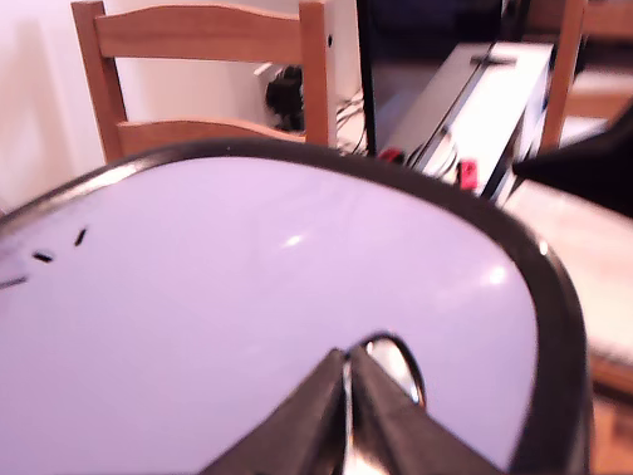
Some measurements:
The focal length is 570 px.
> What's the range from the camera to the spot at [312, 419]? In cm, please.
9.6
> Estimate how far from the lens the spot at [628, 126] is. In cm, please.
31.9
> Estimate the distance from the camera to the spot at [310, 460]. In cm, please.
8.5
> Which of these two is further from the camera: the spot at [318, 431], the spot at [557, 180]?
spot at [557, 180]
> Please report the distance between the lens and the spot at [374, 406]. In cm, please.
10.0
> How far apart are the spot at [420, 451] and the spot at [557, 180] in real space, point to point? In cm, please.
29.7
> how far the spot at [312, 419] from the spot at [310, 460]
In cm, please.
1.2
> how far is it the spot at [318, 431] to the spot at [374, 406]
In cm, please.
1.3
